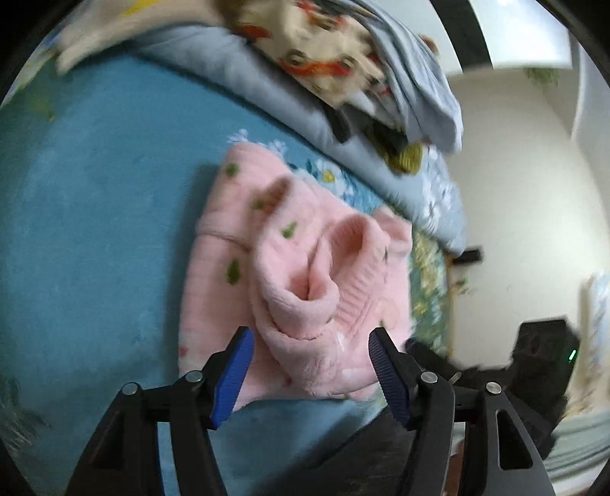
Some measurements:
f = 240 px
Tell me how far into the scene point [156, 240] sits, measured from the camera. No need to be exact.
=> 15 cm
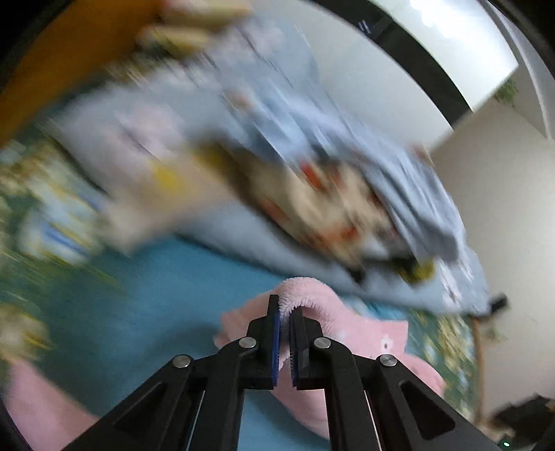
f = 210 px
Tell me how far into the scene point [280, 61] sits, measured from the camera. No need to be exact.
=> 48 cm
